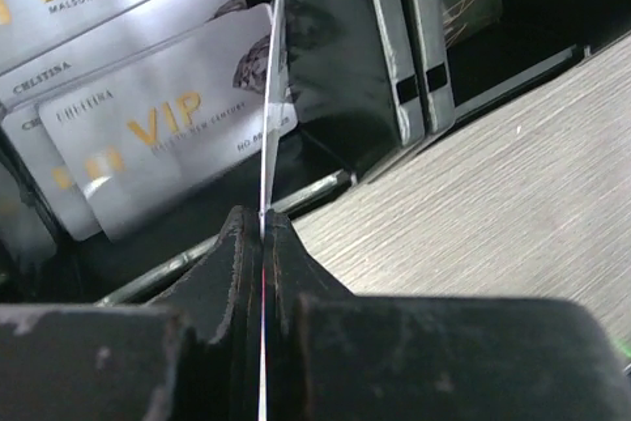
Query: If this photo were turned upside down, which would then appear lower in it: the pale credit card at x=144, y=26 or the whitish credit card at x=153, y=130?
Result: The pale credit card
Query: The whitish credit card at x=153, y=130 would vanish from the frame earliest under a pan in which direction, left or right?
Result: Right
